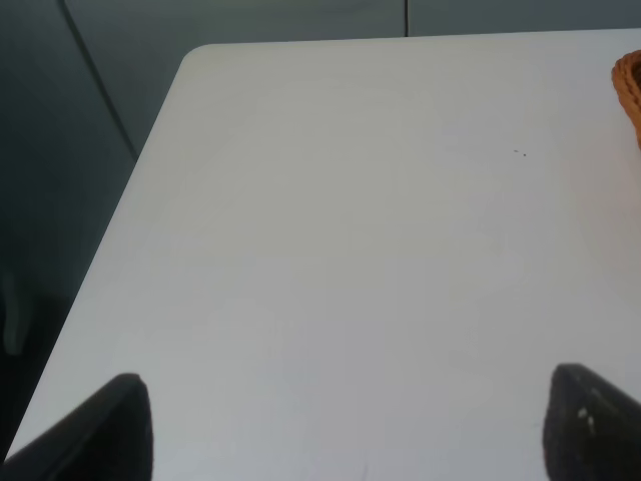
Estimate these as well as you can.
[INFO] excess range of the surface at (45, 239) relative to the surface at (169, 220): 63.4 centimeters
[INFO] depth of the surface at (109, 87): 88.0 centimeters
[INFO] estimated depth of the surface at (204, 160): 54.2 centimeters
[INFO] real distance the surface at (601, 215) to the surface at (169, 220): 33.7 centimeters
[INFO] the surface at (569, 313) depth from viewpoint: 41.1 centimeters
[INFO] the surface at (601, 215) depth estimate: 46.4 centimeters
